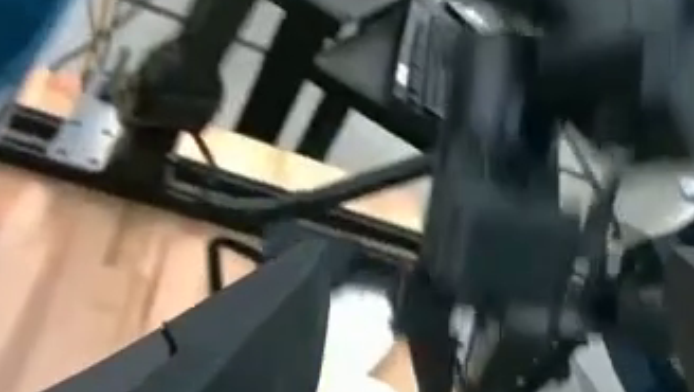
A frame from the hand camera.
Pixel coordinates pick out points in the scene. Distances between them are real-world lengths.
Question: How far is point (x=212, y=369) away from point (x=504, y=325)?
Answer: 23.4 centimetres

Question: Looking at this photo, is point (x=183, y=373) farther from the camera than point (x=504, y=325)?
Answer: no

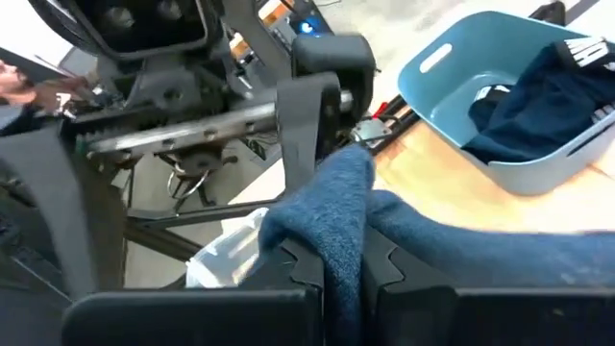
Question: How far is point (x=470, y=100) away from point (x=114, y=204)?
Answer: 56.6 centimetres

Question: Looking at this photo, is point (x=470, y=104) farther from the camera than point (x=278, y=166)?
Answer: no

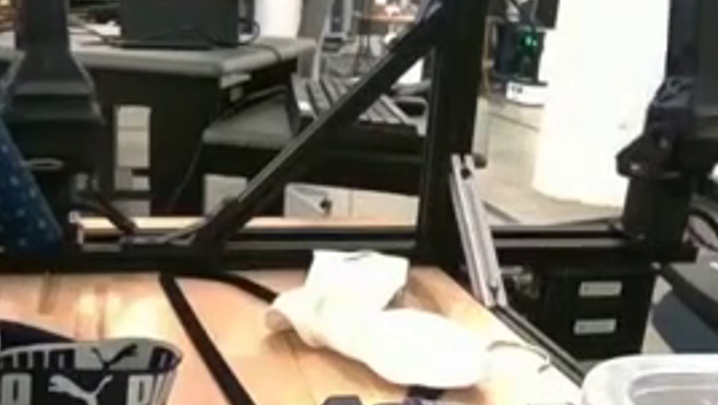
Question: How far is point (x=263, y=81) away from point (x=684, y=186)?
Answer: 99.7 centimetres

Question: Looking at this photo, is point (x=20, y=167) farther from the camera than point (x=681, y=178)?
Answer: no

